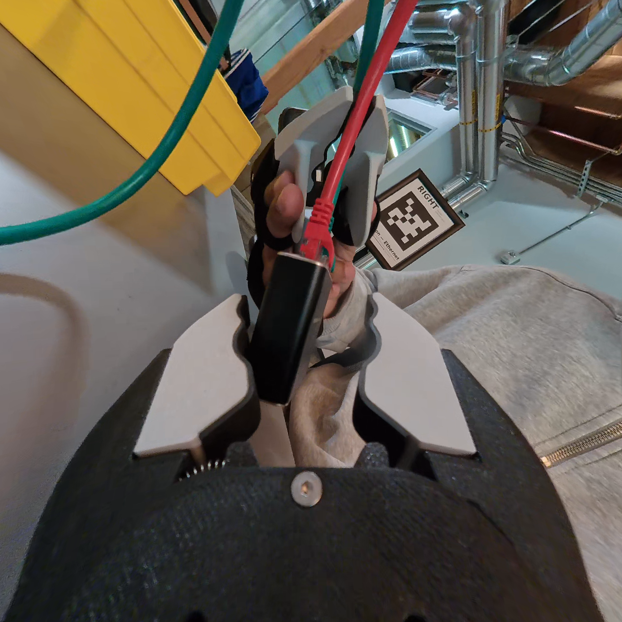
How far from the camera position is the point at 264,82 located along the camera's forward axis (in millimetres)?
2208

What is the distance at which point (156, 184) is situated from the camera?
243 mm

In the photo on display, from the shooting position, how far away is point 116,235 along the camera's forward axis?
161 millimetres

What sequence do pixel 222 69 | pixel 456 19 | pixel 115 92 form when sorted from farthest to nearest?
pixel 456 19, pixel 222 69, pixel 115 92

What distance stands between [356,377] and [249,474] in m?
0.27

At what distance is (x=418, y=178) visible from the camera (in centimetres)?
87.2

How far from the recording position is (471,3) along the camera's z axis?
70.42 inches

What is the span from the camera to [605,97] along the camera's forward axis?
1889 millimetres

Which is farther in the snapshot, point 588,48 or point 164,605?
point 588,48

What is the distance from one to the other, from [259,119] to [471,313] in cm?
464.1

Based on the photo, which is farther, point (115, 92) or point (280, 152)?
point (115, 92)

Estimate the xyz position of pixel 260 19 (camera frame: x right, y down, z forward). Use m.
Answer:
(-0.918, -5.302, 4.754)

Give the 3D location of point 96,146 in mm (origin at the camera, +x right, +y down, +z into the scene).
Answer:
(-161, -123, 196)

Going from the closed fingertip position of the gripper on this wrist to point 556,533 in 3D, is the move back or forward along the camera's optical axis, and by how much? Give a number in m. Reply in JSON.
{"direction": "back", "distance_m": 0.097}

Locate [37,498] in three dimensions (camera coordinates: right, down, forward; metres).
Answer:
(-0.078, 0.053, 0.074)

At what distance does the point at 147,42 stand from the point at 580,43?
264.4 cm

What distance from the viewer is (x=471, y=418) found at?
0.219 ft

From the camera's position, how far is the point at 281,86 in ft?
7.37

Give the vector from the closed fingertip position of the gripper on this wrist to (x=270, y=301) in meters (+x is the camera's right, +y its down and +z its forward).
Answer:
(-0.014, 0.005, -0.043)

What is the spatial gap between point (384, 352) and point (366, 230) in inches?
3.35

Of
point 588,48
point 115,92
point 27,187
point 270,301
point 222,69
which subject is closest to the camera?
point 270,301

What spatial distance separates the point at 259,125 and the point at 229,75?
2.96 meters

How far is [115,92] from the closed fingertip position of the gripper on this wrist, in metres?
0.24

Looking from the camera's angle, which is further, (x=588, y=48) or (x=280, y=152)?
(x=588, y=48)

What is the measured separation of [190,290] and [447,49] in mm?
3723

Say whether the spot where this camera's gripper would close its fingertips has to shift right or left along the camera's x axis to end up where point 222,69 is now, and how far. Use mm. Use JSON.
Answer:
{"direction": "left", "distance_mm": 431}

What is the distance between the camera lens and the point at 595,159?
224.4cm
